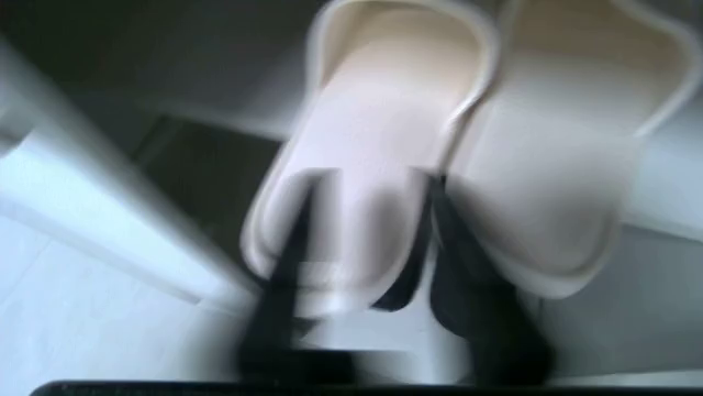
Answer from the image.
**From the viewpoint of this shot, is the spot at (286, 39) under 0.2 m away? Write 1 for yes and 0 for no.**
0

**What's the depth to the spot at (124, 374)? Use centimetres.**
Roughly 65.7 cm from the viewpoint.

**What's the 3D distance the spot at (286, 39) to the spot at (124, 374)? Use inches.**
That's roughly 26.9 in.

